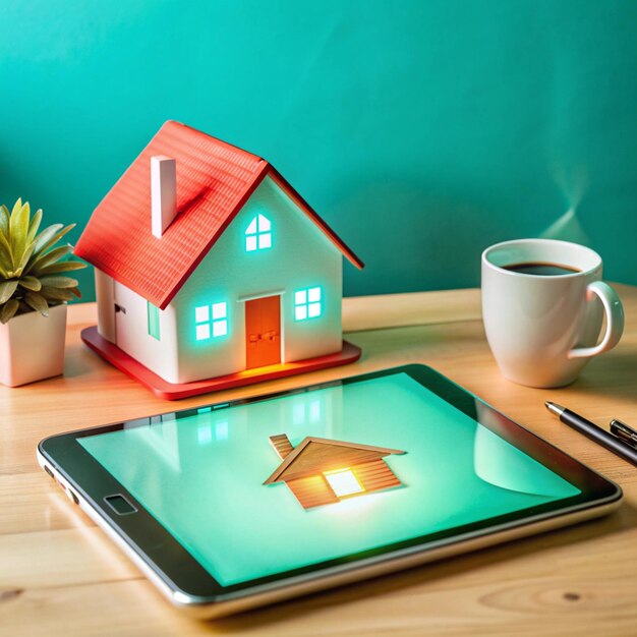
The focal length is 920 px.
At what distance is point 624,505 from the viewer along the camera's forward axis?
747 millimetres

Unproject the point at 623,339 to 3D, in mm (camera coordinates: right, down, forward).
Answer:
(359, 25, 1091)

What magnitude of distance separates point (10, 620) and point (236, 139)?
0.70m

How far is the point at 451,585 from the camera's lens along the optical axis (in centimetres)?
64

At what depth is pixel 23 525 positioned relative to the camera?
706 mm

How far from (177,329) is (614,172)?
71 cm

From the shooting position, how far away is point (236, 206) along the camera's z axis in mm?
869

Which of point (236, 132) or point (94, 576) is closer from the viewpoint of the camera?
point (94, 576)

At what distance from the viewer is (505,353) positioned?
949 mm

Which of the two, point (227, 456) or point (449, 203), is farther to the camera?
point (449, 203)

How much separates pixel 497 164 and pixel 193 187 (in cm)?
49

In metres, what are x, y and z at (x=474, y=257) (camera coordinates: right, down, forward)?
(0.22, -0.08, 1.28)

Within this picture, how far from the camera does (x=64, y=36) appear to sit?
3.45 feet

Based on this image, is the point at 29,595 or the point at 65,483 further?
the point at 65,483

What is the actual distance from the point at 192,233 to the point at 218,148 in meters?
0.10

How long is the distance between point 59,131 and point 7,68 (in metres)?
0.09

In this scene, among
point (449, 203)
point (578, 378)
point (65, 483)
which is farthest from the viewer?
point (449, 203)

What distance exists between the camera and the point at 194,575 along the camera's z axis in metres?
0.62

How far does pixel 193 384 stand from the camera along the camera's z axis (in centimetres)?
92

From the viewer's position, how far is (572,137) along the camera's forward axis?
1261 mm

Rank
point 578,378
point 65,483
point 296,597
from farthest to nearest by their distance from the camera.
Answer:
point 578,378 → point 65,483 → point 296,597

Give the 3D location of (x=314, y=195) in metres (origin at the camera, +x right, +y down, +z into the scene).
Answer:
(0.00, -0.16, 1.20)

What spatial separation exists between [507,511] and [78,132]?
0.68 meters
